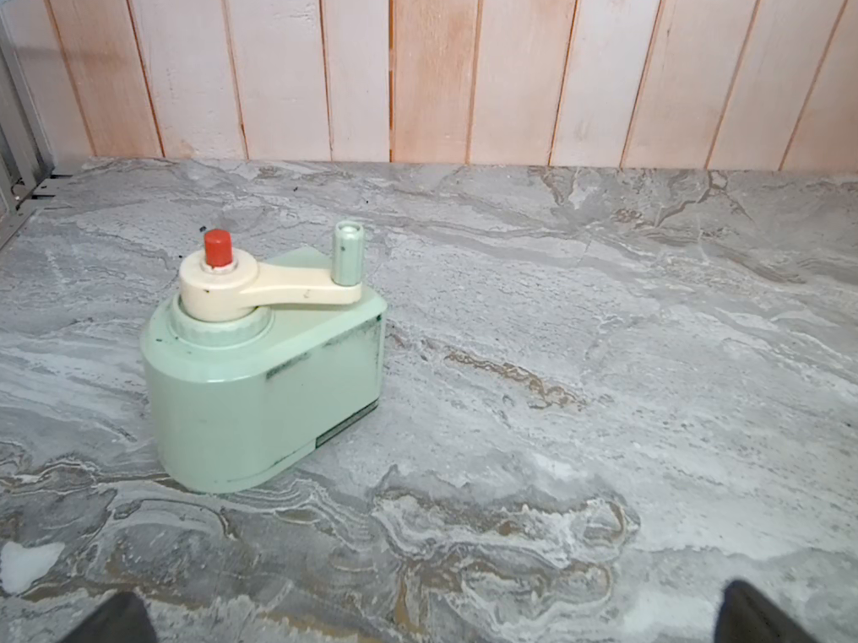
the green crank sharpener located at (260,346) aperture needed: 8.6 cm
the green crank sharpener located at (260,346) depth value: 19.2 cm
